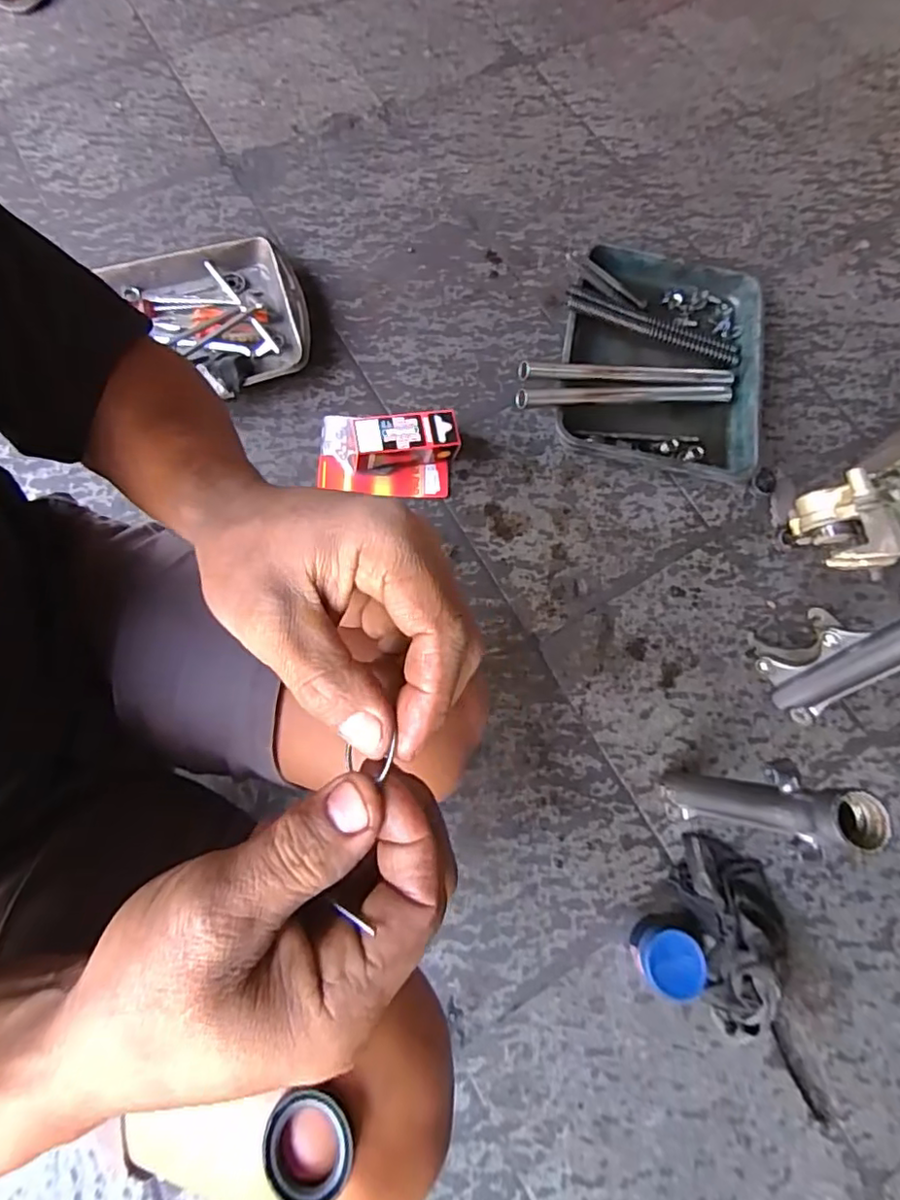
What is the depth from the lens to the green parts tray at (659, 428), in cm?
85.2
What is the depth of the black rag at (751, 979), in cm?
61.2
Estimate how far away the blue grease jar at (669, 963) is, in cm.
61.3
